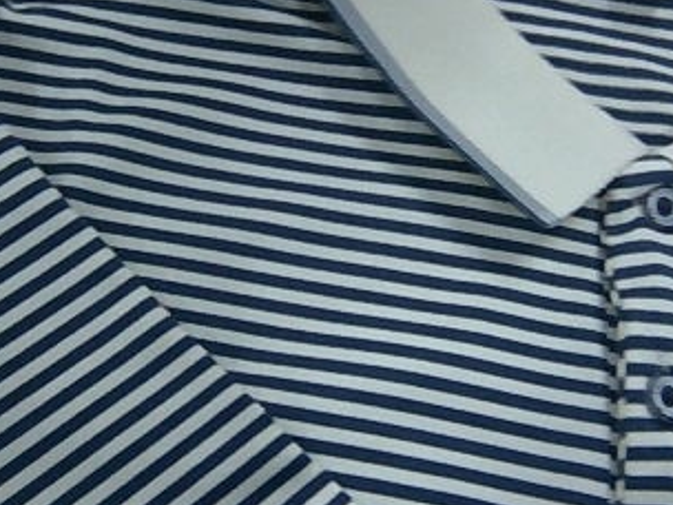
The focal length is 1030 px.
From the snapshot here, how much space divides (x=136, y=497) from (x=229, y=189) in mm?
78

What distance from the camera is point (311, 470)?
0.223 metres

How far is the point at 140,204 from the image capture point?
0.248 meters

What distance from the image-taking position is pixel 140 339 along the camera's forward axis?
0.227 metres

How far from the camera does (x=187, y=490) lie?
0.218 metres

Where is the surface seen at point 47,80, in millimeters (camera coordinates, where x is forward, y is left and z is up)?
(252, 72, 43)

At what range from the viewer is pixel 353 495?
229mm

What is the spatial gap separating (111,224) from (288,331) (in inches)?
1.96

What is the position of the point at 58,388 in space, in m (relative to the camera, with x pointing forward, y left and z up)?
(0.220, 0.060, -0.029)

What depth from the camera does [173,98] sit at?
25.8 cm

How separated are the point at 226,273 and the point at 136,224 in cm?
2.5

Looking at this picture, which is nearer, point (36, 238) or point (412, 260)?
point (36, 238)

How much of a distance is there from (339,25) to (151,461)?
0.391 ft

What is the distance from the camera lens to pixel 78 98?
25.2cm

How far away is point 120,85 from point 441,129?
0.081m

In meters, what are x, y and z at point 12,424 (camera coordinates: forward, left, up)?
(0.216, 0.069, -0.036)

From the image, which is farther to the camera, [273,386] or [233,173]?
[233,173]

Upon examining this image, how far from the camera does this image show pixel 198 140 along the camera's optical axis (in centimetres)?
25.6

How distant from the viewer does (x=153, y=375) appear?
22.4 centimetres

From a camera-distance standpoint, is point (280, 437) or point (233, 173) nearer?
point (280, 437)
